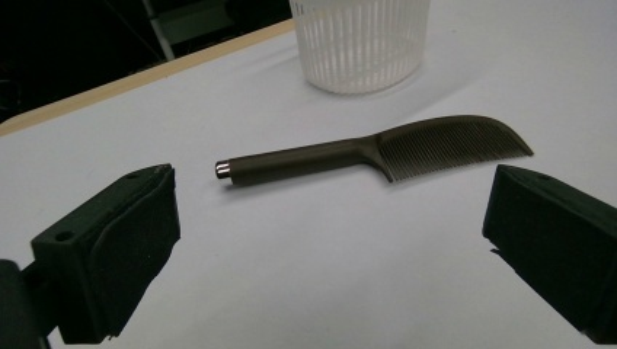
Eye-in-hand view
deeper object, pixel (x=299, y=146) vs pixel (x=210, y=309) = Pixel (x=299, y=146)
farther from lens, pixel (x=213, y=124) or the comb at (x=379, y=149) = Pixel (x=213, y=124)
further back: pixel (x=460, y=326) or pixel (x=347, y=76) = Pixel (x=347, y=76)
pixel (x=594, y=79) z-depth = 27.0 cm
